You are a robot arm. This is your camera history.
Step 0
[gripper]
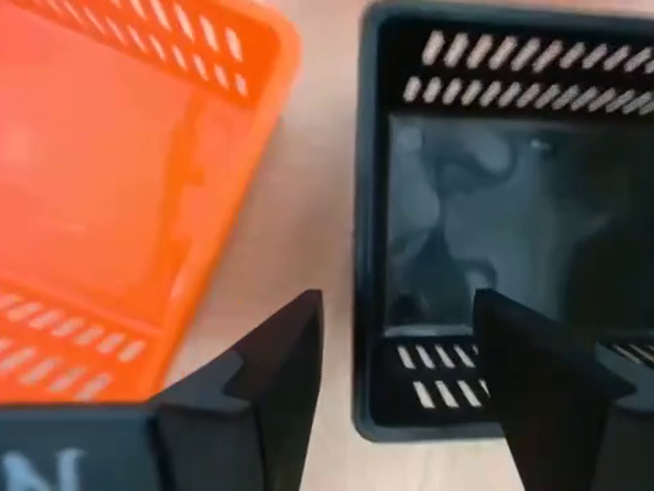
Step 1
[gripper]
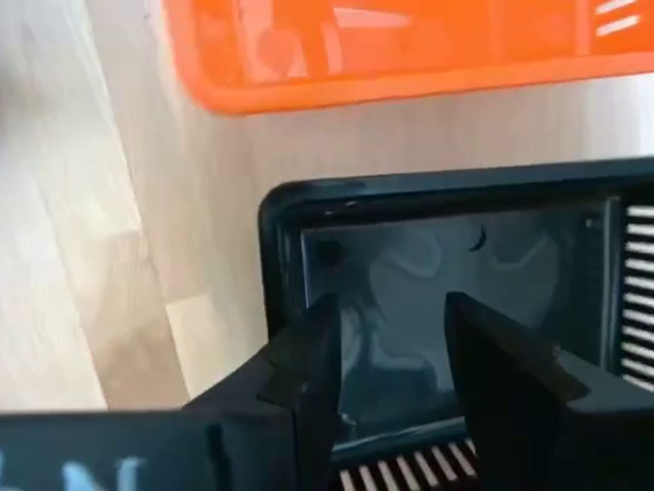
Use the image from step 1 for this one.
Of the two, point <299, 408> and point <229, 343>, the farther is point <229, 343>.
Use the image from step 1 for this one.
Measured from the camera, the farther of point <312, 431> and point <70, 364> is point <70, 364>.
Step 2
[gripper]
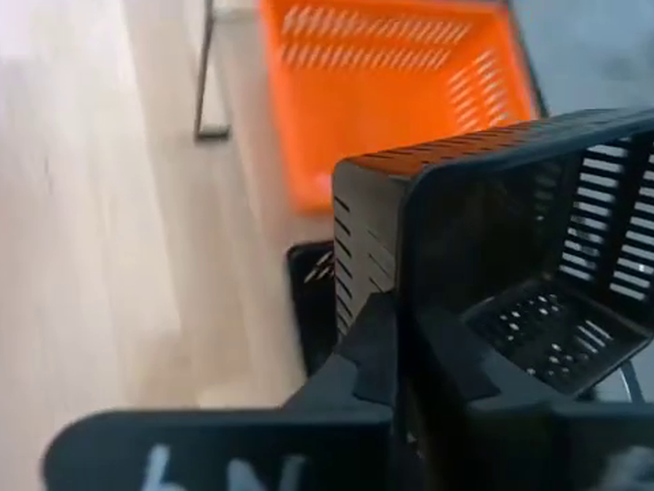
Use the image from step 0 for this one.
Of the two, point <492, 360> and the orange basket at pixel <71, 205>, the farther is the orange basket at pixel <71, 205>.
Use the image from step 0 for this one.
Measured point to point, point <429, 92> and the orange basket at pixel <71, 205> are 13.0 centimetres apart.
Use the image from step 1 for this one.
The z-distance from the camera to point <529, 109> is 32.4 centimetres.
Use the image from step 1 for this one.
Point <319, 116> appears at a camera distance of 29.0 centimetres.
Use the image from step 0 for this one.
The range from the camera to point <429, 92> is 14.8 centimetres.
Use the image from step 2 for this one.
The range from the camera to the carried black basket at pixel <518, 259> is 19.9 centimetres.
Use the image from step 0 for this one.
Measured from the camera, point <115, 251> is 15.9 centimetres away.
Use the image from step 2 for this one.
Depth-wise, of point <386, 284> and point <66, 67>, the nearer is point <386, 284>.
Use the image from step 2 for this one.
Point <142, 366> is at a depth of 34.9 centimetres.
